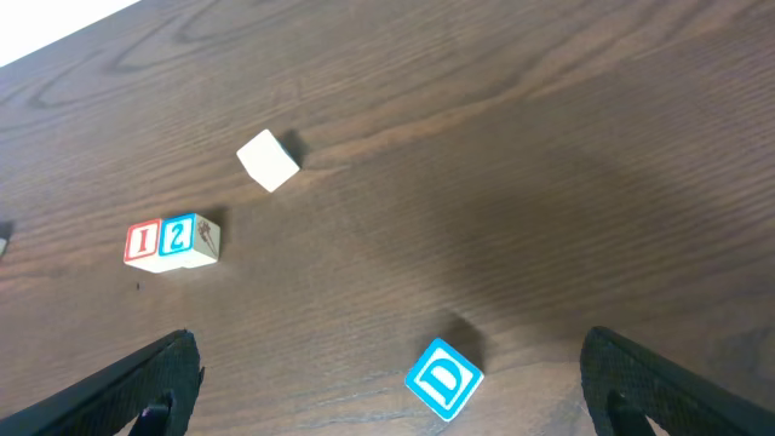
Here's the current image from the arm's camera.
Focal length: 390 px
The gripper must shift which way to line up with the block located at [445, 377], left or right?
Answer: right
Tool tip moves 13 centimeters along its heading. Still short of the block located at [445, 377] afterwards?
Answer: no
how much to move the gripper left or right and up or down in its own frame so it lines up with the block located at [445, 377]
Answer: 3.1 centimeters right, then 8.7 centimeters down
